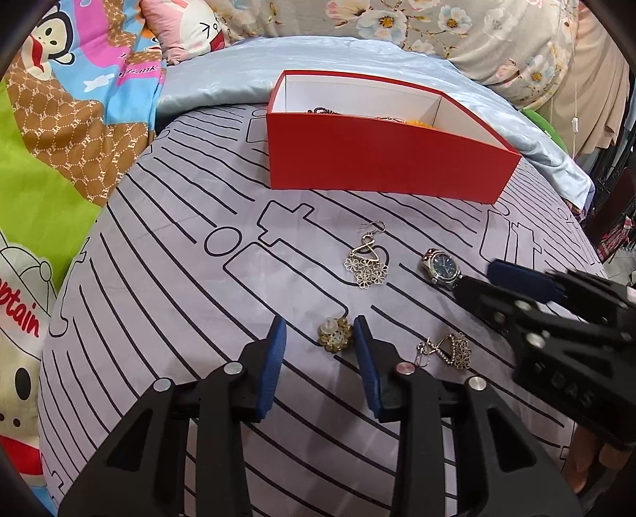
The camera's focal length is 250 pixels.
- How far back from the lens is pixel column 290, row 140?
A: 0.280m
B: 0.153m
- B
- Estimate the camera's range to pixel column 275, row 221.
A: 1.039m
B: 0.309m
C: 0.168m
D: 0.566m
- C
- Judging by depth only, is pixel column 340, row 115 nearer to the viewer than pixel column 458, row 206?
A: Yes
B: No
- A
- From the viewpoint of this shot, is pixel column 183, row 397 under 0.04m away?
A: Yes
B: No
- B
- depth check: pixel column 338, row 276 vs pixel column 518, row 299, which is farther
A: pixel column 518, row 299
B: pixel column 338, row 276
- B
- Estimate how far pixel column 290, row 140 lies from pixel column 518, row 299 in the physical scene.
A: 0.250m
B: 0.166m
- B
